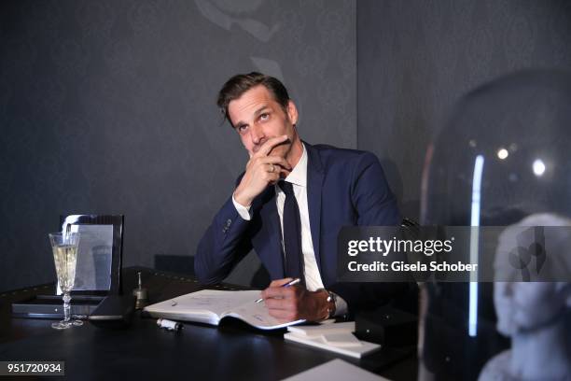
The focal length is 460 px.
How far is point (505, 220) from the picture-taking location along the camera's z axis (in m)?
0.56

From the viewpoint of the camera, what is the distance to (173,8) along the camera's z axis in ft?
9.59

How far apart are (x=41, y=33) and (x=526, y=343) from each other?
328 centimetres

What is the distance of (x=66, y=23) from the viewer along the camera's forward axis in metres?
2.96

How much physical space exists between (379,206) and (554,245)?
104cm

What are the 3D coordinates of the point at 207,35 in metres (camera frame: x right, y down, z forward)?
(-0.49, -0.96, 2.89)

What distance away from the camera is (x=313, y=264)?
164cm

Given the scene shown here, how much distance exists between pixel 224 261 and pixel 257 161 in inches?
13.9

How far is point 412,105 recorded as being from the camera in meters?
2.13

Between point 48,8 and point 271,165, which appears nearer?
point 271,165

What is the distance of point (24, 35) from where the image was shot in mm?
2965

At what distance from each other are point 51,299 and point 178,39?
208 centimetres

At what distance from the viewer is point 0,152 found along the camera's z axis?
3025mm

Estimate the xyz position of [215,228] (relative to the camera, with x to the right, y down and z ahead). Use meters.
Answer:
(-0.23, 0.13, 1.57)

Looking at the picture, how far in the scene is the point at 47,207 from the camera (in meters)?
3.03

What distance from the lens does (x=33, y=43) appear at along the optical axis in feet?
9.75

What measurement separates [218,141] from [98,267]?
1687mm

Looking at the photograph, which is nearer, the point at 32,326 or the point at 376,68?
the point at 32,326

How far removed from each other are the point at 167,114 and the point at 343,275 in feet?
8.15

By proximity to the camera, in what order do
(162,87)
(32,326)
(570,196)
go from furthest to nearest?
(162,87), (32,326), (570,196)

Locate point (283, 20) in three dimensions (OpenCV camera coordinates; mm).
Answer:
(-14, -1035, 2820)

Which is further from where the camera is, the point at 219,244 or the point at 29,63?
the point at 29,63

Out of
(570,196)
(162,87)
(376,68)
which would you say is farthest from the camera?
(162,87)
